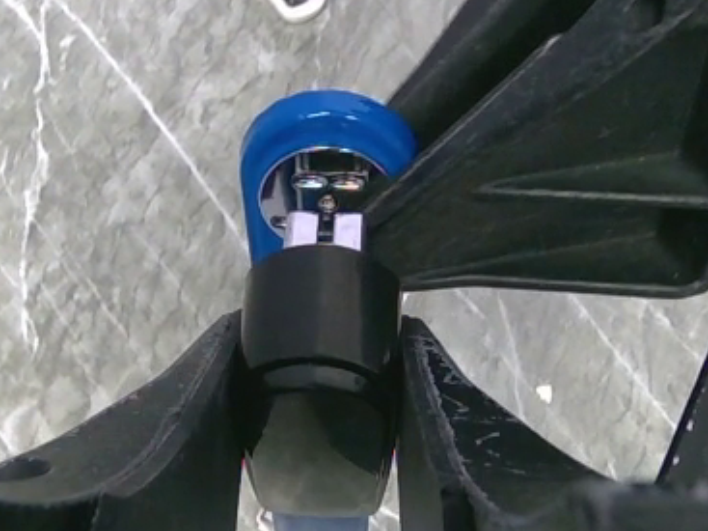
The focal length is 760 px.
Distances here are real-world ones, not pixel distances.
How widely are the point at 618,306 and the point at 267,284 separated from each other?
1.063 feet

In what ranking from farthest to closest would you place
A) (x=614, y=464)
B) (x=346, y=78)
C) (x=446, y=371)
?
(x=346, y=78) > (x=614, y=464) > (x=446, y=371)

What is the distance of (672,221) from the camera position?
0.522 feet

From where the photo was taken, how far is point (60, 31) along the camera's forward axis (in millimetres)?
401

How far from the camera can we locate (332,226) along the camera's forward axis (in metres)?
0.144

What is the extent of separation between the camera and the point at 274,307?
13.1cm

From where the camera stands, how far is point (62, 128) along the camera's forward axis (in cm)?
38.9

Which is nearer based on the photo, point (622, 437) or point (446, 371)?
point (446, 371)

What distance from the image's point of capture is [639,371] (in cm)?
40.8

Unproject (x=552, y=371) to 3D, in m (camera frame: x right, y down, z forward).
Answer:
(0.105, 0.056, 0.399)

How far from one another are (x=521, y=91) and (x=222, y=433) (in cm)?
8.3

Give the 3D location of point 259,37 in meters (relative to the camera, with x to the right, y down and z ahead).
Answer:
(-0.053, -0.128, 0.420)

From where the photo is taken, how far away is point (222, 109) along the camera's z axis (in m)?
0.406

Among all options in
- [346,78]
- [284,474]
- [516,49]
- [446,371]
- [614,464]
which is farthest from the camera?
[346,78]

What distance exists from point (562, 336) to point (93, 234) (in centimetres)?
24.9

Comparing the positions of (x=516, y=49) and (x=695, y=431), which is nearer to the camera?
(x=516, y=49)

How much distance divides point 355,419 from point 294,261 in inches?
1.90

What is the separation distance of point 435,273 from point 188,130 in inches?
10.75

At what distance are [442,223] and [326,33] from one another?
0.307 m

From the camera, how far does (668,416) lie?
404 mm

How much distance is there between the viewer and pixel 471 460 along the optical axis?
0.085 meters

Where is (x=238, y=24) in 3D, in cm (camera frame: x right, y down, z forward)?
(-6.5, -13.5, 42.0)

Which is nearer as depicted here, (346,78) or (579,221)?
(579,221)
